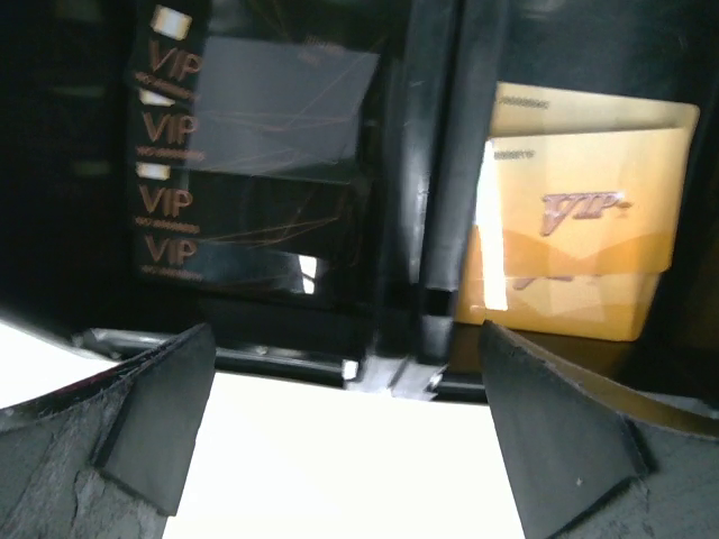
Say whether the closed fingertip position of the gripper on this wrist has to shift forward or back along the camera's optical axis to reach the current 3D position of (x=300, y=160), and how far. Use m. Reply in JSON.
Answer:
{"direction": "forward", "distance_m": 0.026}

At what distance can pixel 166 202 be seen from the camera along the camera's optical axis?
0.182m

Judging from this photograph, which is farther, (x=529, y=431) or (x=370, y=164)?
(x=370, y=164)

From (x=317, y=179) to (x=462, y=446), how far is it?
0.140m

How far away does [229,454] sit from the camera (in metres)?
0.215

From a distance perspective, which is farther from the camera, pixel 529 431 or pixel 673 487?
pixel 529 431

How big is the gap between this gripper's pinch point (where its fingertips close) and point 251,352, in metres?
0.043

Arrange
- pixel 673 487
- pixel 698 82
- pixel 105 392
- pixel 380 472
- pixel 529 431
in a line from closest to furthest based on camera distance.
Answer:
1. pixel 673 487
2. pixel 105 392
3. pixel 529 431
4. pixel 698 82
5. pixel 380 472

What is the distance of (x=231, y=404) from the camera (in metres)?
0.208

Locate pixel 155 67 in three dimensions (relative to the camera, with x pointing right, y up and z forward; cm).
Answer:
(-7.8, 7.9, 16.7)

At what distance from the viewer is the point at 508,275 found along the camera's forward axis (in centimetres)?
17.7

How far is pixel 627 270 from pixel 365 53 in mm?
133

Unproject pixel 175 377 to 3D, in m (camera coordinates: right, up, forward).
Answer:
(-0.048, -0.027, 0.113)

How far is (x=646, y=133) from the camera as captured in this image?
0.162 metres

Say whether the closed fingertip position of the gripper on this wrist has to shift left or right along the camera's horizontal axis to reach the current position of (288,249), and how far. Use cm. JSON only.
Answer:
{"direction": "left", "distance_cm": 2.6}

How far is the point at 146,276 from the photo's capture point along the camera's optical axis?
19.1 cm

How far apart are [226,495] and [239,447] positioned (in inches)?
1.18

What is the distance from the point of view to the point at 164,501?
0.108m

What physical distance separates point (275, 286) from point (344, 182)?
0.053 metres

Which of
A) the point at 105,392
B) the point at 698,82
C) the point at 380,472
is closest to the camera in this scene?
the point at 105,392

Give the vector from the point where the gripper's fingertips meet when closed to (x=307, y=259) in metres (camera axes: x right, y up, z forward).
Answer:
(-0.018, 0.026, 0.037)

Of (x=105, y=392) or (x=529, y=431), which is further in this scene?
(x=529, y=431)

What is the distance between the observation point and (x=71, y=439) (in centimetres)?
7.2

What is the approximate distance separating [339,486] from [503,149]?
0.172m

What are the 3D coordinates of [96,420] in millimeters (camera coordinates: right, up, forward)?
(-47, -27, 78)

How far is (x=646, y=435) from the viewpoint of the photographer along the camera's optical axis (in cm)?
6.6

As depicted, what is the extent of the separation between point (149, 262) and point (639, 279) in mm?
204
